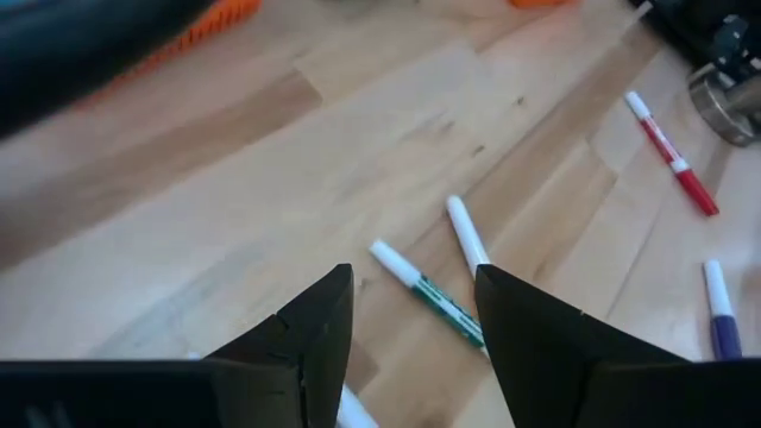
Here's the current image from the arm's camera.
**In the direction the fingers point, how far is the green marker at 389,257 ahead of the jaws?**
8.7 centimeters.

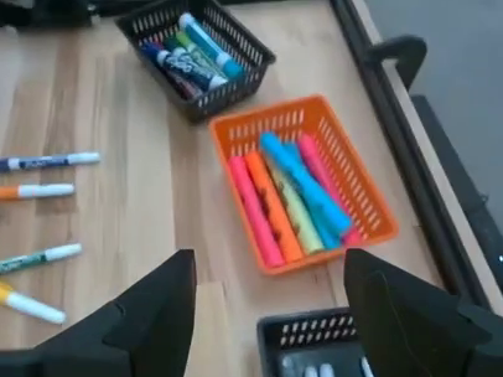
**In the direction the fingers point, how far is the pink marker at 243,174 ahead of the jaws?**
26.5 centimeters.

